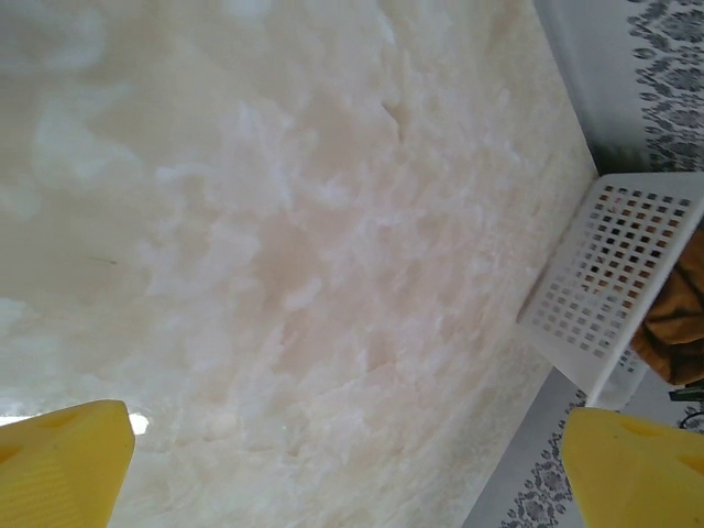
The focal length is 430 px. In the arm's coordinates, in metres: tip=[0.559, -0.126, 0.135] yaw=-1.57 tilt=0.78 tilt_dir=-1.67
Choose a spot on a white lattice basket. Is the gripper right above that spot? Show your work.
White lattice basket: pixel (634, 224)
Where the gripper would land: (141, 250)
Offset right in the picture ≈ 0.415 m
Offset up in the picture ≈ -0.093 m (measured parallel to the ground, though from here the point appears above the landing spot)
Picture right, in the arm's axes = (cos(yaw), sin(yaw)) = (cos(-1.57), sin(-1.57)) = (0.001, -1.000)
Picture up, in the arm's axes = (-sin(yaw), cos(yaw)) = (1.000, 0.001)
Move = offset right × picture right + offset up × picture up = 0.415 × (0.001, -1.000) + (-0.093) × (1.000, 0.001) = (-0.093, -0.415) m
Goal = tip + move = (0.559, -0.126) + (-0.093, -0.415) = (0.466, -0.541) m
Distance to move = √((-0.093)² + (-0.415)²) = 0.425 m
Lined up (within 0.02 m)? 0.425 ≥ 0.02, so no
